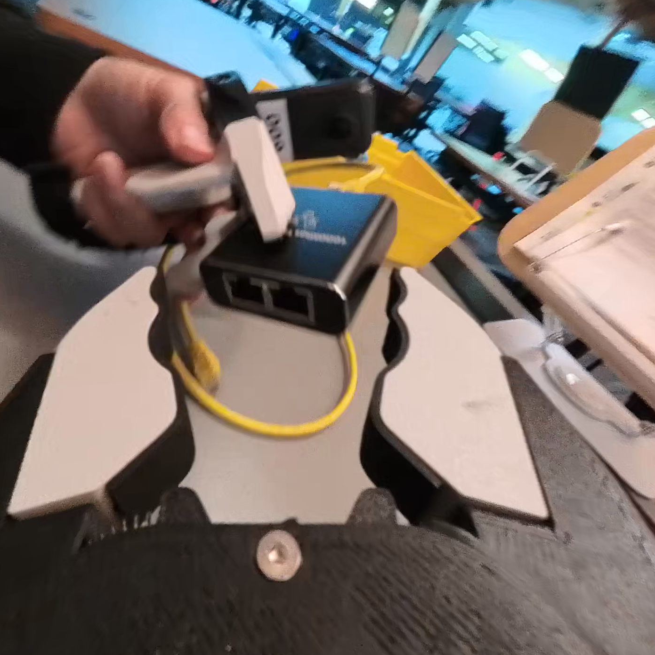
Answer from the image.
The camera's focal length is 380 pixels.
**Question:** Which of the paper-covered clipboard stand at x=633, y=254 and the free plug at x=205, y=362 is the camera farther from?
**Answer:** Farther: the paper-covered clipboard stand

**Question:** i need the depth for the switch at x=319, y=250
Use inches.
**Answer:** Roughly 4.7 inches from the viewpoint.

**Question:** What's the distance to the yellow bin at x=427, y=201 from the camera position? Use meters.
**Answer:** Estimated at 0.451 meters.

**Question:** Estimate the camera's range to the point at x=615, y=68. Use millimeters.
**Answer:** The depth is 1554 millimeters.

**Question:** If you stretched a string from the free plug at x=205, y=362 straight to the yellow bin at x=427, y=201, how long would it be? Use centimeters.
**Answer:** roughly 33.6 centimeters

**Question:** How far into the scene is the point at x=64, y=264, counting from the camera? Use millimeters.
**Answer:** Estimated at 238 millimeters.

